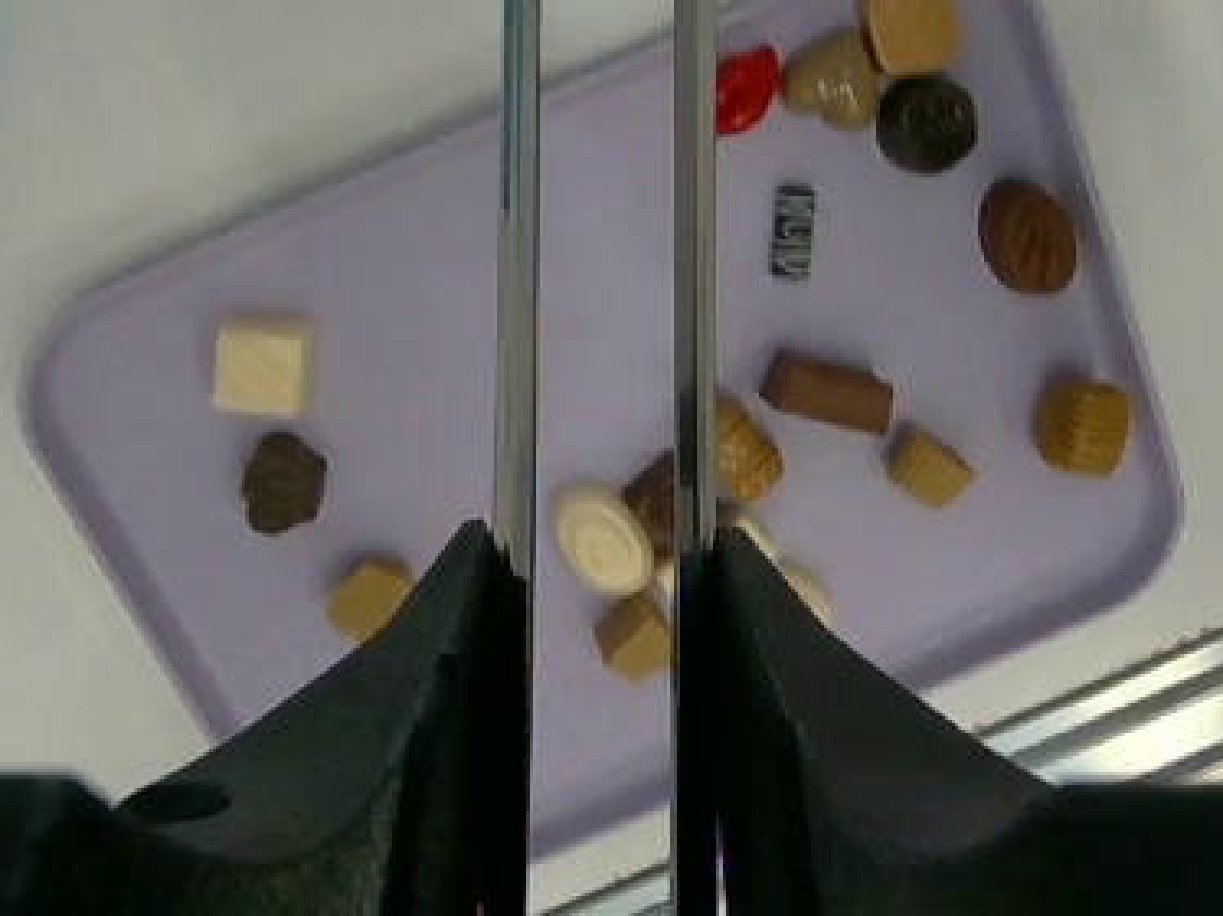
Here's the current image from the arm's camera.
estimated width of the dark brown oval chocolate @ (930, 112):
2.7 centimetres
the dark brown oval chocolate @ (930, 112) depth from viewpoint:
35.8 centimetres
